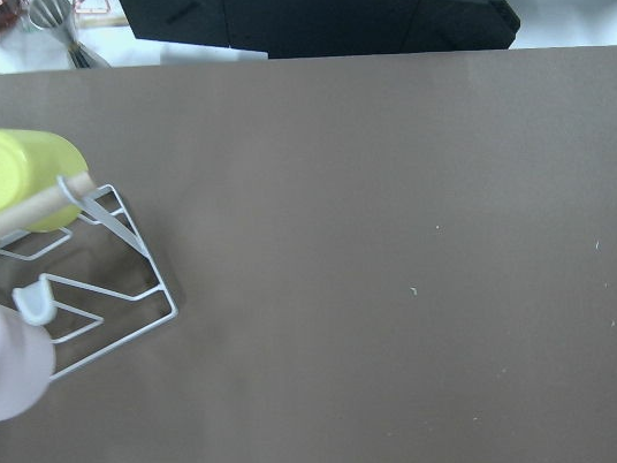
Question: Quick one: the point at (119, 460) or the point at (543, 97), which is farther out from the camera?
A: the point at (119, 460)
B: the point at (543, 97)
Answer: B

Question: Compare the point at (180, 266) with the point at (177, 43): which one is closer to the camera?
A: the point at (180, 266)
B: the point at (177, 43)
Answer: A

Question: How much is the distance from the point at (484, 245) to the point at (177, 43)?
A: 0.39 m
B: 0.61 m
Answer: A

Question: Guess how far the point at (416, 244) is from the lens.
A: 0.49 m
B: 1.02 m
Answer: A

